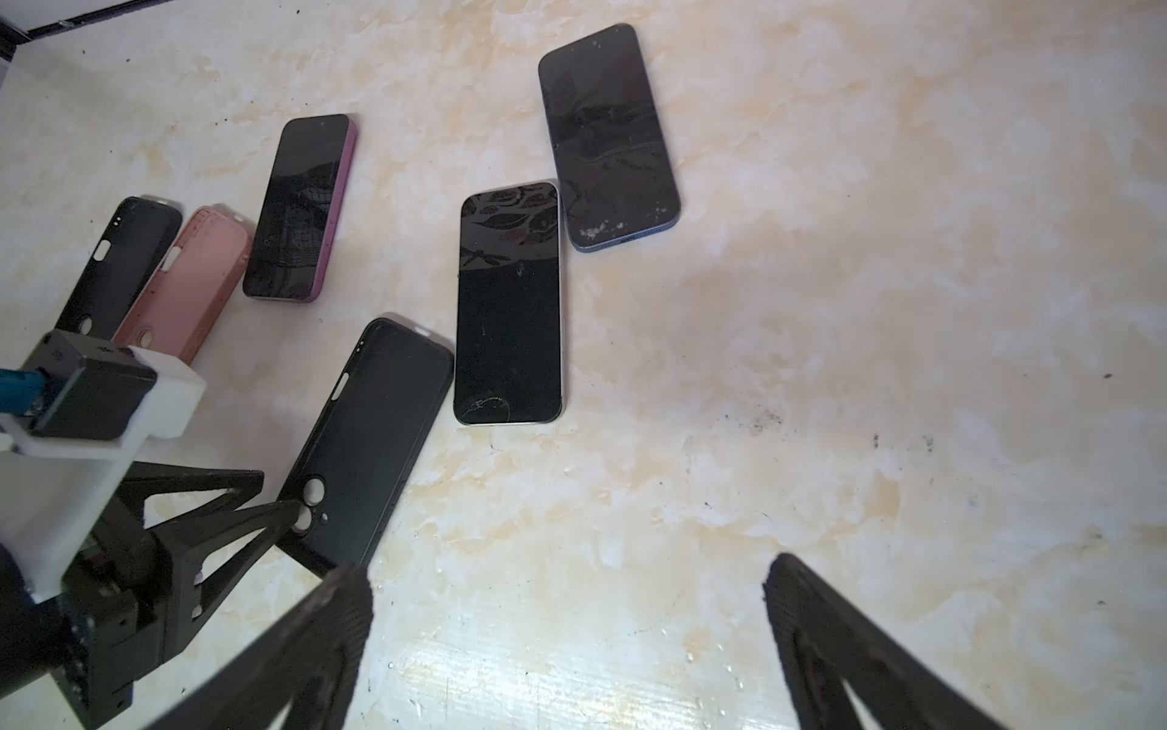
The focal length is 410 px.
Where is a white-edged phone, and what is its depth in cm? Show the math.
Pixel: (508, 303)
Edges: (508, 187), (508, 423)
Apparent size = 423 - 187 = 236 px
Real size: about 14.6 cm
Depth = focal length * real size / apparent size = 410 * 14.6 / 236 = 25.4 cm
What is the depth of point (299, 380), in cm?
29.7
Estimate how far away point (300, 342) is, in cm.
30.4
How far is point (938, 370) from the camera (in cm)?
20.1
